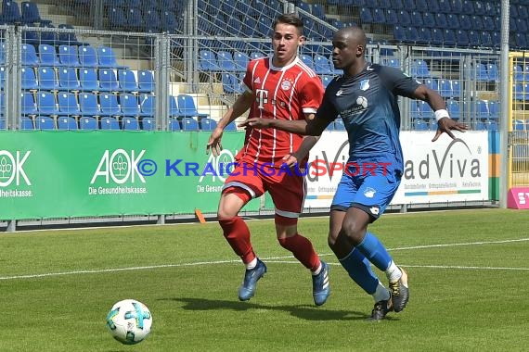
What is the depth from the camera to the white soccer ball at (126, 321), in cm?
718.0
